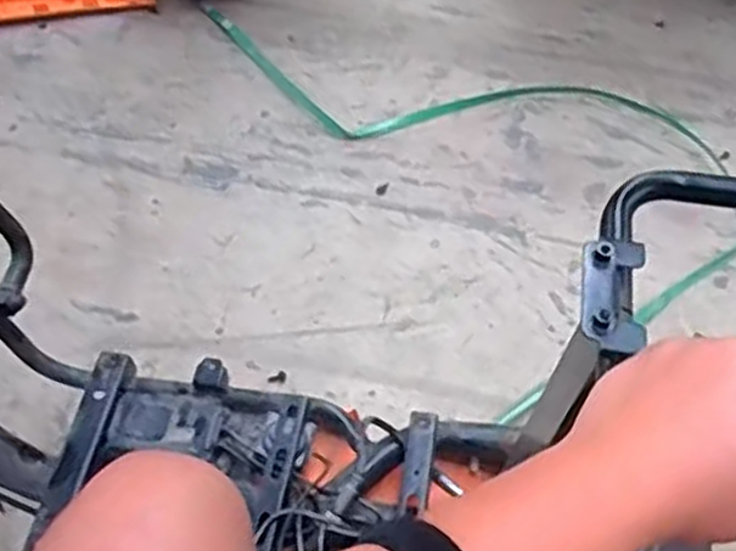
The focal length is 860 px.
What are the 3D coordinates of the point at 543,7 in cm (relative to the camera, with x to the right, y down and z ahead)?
(32.5, -49.4, 159.9)

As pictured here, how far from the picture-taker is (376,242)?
1263mm

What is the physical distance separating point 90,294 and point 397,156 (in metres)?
0.506

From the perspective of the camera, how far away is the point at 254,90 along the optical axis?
1.447m

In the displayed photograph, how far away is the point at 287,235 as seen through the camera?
1260mm

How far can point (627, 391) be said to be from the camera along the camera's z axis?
0.385 m

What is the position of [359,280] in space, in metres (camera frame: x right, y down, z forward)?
(-0.011, 0.007, 1.213)

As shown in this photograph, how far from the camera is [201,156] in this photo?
1344mm

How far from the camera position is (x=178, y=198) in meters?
1.290

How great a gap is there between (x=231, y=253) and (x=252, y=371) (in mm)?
202

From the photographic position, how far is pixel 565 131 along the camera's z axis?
1.414m

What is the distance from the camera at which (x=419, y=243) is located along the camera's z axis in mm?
1262

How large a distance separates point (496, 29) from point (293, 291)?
0.670 m

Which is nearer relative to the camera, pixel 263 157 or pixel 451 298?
pixel 451 298

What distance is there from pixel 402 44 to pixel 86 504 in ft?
3.799

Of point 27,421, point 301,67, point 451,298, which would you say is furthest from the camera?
point 301,67

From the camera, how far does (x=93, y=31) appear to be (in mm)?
1483

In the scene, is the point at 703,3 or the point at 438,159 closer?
the point at 438,159

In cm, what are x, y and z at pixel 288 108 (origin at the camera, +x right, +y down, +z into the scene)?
(-12.9, -27.3, 143.1)

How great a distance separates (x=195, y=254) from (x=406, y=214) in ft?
1.034

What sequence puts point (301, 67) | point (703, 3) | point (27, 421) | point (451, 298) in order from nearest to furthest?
point (27, 421)
point (451, 298)
point (301, 67)
point (703, 3)

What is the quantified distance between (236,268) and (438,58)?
0.548m

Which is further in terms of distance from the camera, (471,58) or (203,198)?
(471,58)
